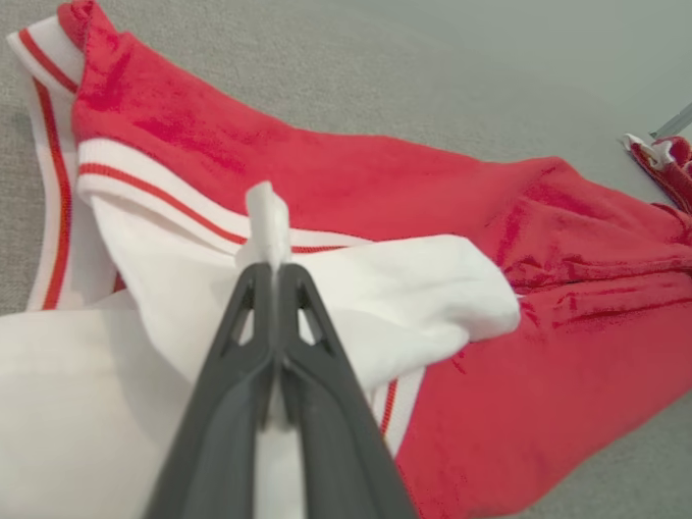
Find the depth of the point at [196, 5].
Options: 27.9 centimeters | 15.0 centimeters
27.9 centimeters
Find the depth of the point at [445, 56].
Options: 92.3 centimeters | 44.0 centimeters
44.0 centimeters
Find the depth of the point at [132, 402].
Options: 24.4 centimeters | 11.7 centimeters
11.7 centimeters
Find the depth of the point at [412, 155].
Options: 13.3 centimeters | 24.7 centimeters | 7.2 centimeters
24.7 centimeters
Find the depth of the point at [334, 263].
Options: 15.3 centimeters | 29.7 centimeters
15.3 centimeters
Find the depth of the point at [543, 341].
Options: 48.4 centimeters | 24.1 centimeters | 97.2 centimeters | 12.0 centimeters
24.1 centimeters
